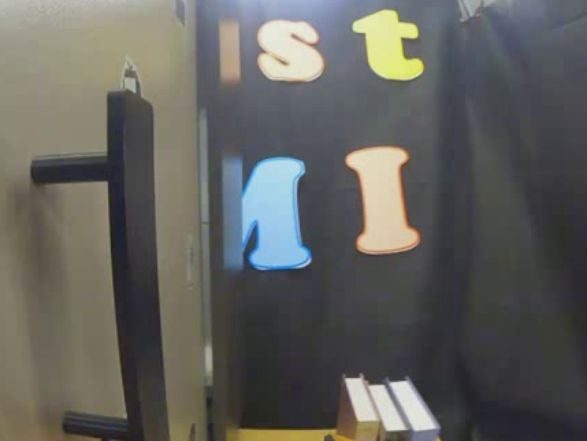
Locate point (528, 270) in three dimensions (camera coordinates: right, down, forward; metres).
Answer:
(0.502, 0.111, 0.829)

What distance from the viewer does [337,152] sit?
3.115ft

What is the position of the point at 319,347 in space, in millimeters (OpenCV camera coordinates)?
(64, 321, 948)

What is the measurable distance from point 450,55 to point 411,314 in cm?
70.8

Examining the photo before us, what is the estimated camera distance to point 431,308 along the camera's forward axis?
956 mm

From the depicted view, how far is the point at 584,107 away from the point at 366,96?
19.34 inches

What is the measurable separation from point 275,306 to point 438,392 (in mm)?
475

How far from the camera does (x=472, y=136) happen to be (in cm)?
96.0

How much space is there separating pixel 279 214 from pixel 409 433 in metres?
0.62

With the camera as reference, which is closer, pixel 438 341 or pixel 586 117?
pixel 586 117

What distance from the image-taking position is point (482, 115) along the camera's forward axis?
948mm

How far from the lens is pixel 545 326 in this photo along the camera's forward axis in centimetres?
77.5

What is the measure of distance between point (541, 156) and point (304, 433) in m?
0.81

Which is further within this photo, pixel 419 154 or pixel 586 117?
pixel 419 154

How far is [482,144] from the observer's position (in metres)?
0.94

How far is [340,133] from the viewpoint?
949 millimetres

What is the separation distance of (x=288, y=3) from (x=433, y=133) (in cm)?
48.6

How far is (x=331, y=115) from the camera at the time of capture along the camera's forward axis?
37.33 inches

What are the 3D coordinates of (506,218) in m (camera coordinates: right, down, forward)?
(0.472, -0.011, 0.888)

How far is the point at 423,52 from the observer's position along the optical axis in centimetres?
95.6
